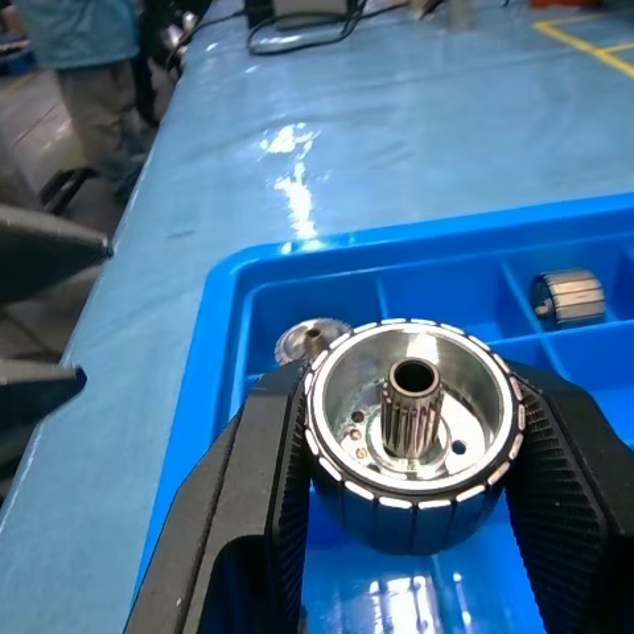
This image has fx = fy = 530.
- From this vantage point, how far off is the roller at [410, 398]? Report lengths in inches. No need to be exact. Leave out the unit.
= 3
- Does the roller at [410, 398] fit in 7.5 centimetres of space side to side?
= yes
